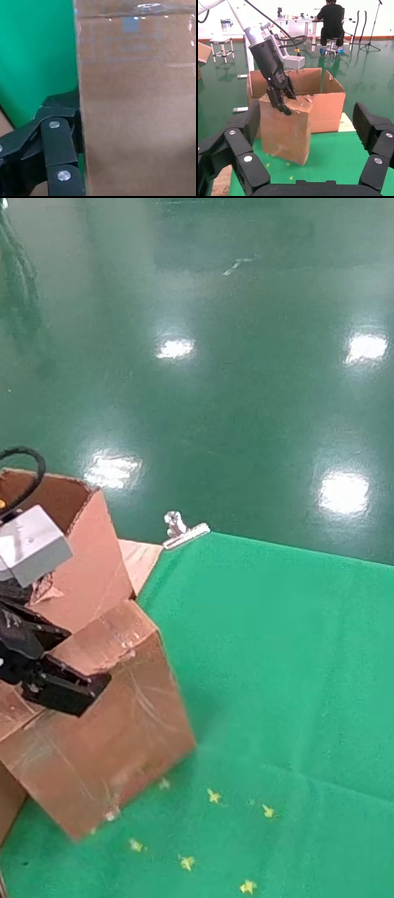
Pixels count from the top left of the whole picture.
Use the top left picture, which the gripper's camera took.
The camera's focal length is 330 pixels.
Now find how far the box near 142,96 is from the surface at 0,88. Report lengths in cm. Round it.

27

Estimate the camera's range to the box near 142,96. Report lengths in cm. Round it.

13

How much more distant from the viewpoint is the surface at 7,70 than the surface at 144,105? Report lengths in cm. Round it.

24

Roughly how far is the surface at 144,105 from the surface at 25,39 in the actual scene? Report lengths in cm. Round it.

26

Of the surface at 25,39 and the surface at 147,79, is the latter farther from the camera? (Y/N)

N

